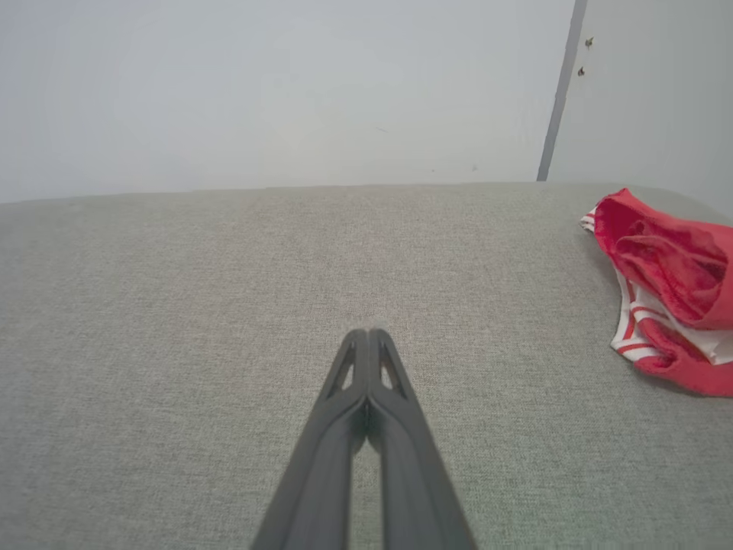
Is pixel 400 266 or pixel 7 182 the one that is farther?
pixel 7 182

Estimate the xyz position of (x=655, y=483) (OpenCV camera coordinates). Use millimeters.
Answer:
(121, 87, 154)

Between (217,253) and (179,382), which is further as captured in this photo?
(217,253)

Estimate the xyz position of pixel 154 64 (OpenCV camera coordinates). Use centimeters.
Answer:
(-29.9, -29.7, 51.9)

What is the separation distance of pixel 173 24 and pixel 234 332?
0.489 metres

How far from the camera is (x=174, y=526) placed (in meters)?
0.154

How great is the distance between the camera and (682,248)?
200 mm

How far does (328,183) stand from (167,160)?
0.260m

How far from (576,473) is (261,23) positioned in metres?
0.579

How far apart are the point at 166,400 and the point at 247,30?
496 mm

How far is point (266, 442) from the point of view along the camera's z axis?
178 millimetres

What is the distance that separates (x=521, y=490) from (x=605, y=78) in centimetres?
63.4

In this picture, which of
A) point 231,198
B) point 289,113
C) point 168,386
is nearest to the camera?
point 168,386

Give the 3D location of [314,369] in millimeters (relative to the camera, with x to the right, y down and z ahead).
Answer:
(-28, 52, 206)

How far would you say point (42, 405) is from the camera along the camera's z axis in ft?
0.647

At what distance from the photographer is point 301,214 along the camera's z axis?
13.89 inches

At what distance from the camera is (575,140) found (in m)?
0.604

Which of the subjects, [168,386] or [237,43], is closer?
[168,386]

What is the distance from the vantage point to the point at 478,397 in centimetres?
18.9

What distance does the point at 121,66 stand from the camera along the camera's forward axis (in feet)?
1.713

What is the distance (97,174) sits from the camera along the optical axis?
0.613m

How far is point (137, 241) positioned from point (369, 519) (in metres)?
0.290

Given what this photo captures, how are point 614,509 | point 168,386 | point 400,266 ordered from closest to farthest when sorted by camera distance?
point 614,509 < point 168,386 < point 400,266
